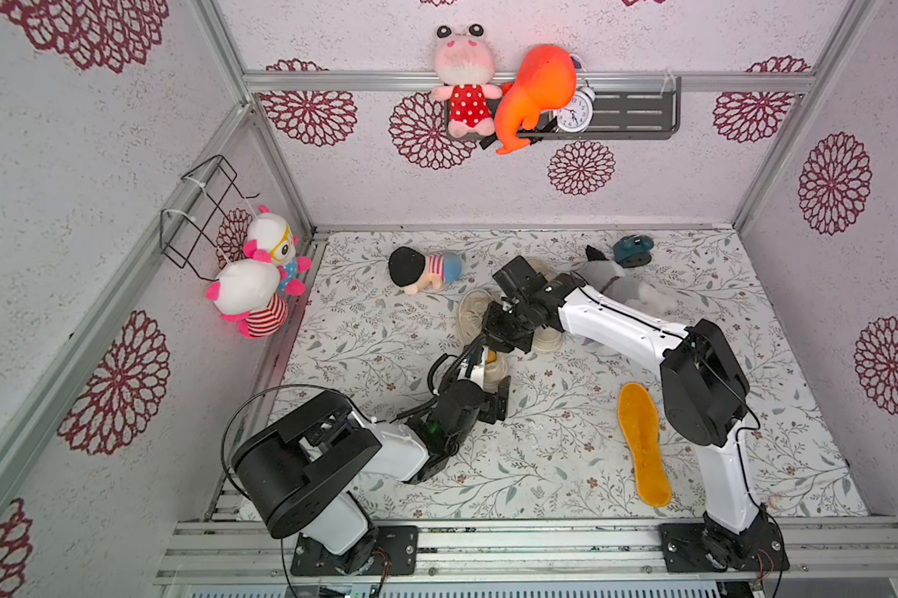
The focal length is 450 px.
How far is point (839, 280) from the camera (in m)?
0.922
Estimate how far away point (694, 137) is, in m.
1.084
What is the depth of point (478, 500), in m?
0.809
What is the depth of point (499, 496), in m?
0.814
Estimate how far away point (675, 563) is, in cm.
73.9
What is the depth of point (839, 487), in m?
0.823
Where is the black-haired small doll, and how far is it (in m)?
(413, 271), 1.060 m
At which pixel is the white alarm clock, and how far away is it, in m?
(573, 119), 0.919 m
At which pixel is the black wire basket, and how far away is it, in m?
(191, 231), 0.771 m
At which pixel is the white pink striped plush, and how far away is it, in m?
(246, 294), 0.865 m
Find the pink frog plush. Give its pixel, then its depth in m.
(464, 63), 0.838 m
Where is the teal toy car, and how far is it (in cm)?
(629, 251), 110.4 cm
